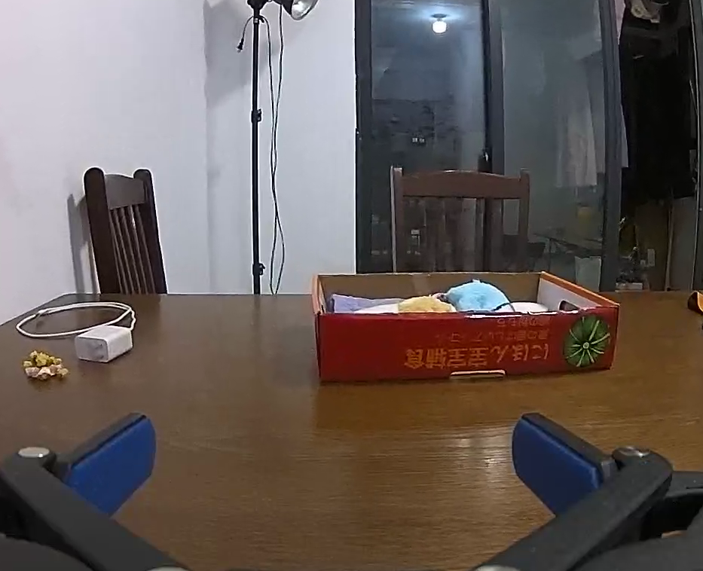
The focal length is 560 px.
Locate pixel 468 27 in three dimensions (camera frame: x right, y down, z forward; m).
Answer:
(0.513, -1.121, 2.246)

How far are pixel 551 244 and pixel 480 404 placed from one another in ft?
7.024

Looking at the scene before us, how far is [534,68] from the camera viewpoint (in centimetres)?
228.1

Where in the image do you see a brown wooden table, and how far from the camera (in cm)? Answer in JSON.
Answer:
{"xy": [262, 441], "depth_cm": 42.8}

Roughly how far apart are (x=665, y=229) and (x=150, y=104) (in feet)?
9.879

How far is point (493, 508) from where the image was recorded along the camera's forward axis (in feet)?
1.087

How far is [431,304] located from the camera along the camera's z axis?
635 mm

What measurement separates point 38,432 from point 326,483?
25.3cm

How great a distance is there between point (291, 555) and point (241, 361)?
1.140ft

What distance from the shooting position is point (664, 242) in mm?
3122

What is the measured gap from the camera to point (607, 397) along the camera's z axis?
50.1 cm

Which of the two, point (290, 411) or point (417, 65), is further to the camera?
point (417, 65)

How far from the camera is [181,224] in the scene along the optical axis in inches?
72.17

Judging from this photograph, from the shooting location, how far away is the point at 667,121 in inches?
115.59

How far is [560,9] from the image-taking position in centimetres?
222.5

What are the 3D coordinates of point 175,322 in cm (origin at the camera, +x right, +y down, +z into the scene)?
(-25.0, 5.3, 77.8)

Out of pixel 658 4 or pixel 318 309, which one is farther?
pixel 658 4
